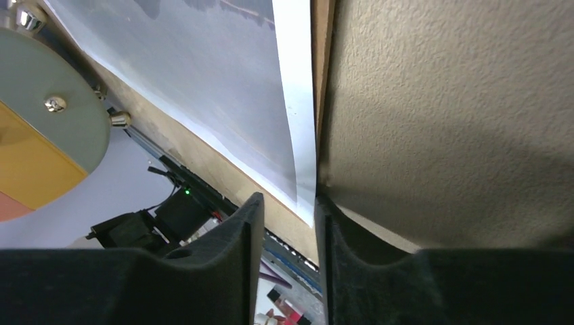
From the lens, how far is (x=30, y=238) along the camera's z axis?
0.549 m

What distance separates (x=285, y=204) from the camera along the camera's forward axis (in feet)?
0.641

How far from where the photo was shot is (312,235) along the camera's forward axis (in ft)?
0.706

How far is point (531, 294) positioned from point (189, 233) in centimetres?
42.1

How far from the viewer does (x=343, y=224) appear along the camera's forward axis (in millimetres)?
99

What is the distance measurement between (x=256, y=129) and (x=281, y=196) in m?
0.058

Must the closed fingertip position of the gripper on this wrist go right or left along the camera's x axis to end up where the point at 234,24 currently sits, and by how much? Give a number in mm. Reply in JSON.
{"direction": "left", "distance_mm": 18}

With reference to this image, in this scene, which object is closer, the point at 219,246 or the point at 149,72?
the point at 219,246

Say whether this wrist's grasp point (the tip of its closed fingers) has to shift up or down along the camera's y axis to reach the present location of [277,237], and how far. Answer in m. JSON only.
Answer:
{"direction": "down", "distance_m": 0.059}

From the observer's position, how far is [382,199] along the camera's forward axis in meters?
0.113

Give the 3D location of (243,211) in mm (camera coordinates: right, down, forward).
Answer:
(-19, 17, 112)

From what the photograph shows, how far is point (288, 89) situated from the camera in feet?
0.333

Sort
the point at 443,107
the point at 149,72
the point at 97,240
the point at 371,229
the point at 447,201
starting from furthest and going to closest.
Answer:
1. the point at 97,240
2. the point at 149,72
3. the point at 371,229
4. the point at 447,201
5. the point at 443,107

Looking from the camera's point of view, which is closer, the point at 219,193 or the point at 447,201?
the point at 447,201

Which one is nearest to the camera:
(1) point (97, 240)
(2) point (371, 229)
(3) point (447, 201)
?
(3) point (447, 201)

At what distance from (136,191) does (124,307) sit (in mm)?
732

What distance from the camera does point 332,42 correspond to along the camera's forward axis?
0.248ft

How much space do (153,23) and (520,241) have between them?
6.64 inches

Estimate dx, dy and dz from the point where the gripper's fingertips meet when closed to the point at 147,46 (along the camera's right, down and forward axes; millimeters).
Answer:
(-81, -84, 16)

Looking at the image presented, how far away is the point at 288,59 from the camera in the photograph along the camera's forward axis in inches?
3.53

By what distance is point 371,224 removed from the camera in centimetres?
13.4

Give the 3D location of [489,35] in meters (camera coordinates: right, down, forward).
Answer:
(0.034, -0.023, 0.050)

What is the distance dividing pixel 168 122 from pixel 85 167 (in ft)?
0.718

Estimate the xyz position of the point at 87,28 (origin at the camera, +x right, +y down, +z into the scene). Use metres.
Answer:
(-0.157, -0.107, 0.223)

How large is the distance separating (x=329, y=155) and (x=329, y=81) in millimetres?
36

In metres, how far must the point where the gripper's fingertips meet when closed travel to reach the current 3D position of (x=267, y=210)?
0.114
